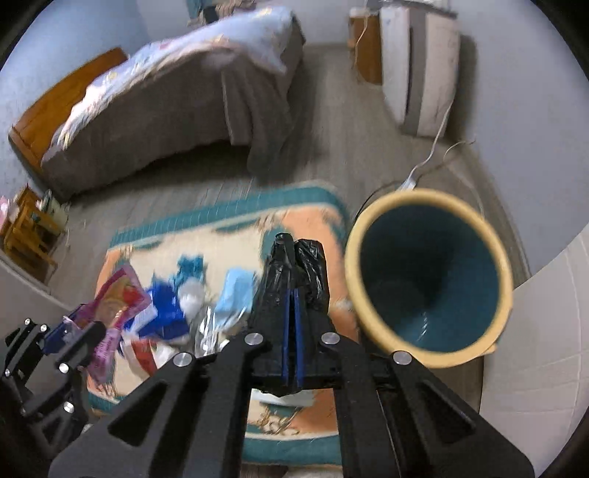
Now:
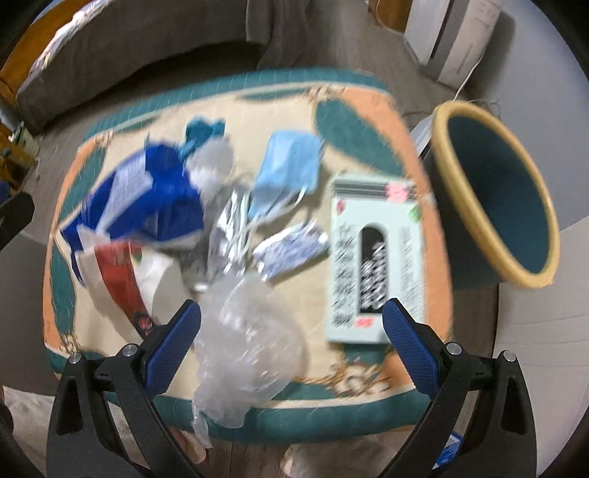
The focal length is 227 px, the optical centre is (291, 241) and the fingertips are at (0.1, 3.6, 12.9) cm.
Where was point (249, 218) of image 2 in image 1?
[215, 326]
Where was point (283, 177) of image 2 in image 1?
[231, 303]
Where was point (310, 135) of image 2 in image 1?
[250, 271]
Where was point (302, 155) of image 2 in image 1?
[242, 288]
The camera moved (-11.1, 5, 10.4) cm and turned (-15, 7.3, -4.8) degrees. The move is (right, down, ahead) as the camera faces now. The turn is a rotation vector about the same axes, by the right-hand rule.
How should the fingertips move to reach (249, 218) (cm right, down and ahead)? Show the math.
Match in image 1: (215, 326)
Lens distortion: too large to triangulate
Depth by eye ≈ 17.7 cm
Right of the camera = (x − centre x) × depth ÷ focal length = (249 − 291) × 17.7 ÷ 227 = -3.3 cm
Down from the camera = (y − centre y) × depth ÷ focal length = (218 − 241) × 17.7 ÷ 227 = -1.8 cm
From the fingertips = (right, down, depth) − fingertips = (-3.3, -1.8, 17.7) − (0.1, 3.6, 12.9) = (-3.4, -5.4, 4.8) cm
Would the fingertips close on that exact spot? no
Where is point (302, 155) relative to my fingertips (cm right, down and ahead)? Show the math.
Match in image 1: (242, 288)
Lens distortion: small
Without the rotation = (242, 288) rotated by (15, -7.3, 4.8) degrees = (210, 223)
Shift in x = 210 − 302 = -92 px
Pixels from centre = 210 − 291 = -81 px
Depth = (focal length × move right − pixels from centre × move ahead) ÷ shift = (227 × (-11.1) − (-81) × 10.4) ÷ (-92) = (-2519.7 − (-842.4)) ÷ (-92) = -1677.3 ÷ (-92) = 18.2 cm
Right of the camera ≈ 0.9 cm
Down from the camera ≈ -7.2 cm
From the fingertips = (right, down, depth) − fingertips = (0.9, -7.2, 18.2) − (0.1, 3.6, 12.9) = (0.8, -10.8, 5.3) cm
Would the fingertips close on that exact spot? no
